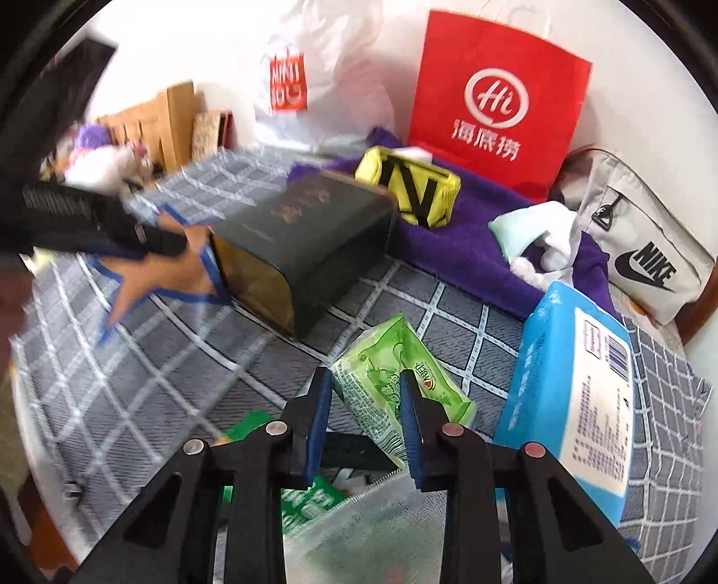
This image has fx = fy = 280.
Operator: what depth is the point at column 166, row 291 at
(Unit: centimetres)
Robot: 18.7 cm
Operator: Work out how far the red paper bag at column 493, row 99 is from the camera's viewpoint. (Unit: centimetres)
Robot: 25.9 cm
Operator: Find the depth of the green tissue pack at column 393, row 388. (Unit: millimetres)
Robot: 122 mm
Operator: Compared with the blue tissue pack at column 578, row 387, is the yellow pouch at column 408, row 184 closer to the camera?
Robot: Nope
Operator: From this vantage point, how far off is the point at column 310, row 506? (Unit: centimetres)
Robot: 10.8 cm
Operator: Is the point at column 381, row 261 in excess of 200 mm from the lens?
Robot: Yep
